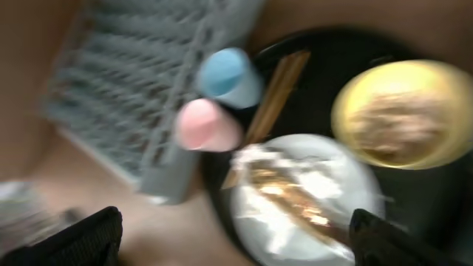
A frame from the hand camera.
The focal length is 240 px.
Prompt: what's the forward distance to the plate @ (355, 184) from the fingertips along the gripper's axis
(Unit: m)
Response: 0.18

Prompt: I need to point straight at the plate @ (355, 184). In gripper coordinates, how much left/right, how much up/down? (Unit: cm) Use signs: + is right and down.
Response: [15, 11]

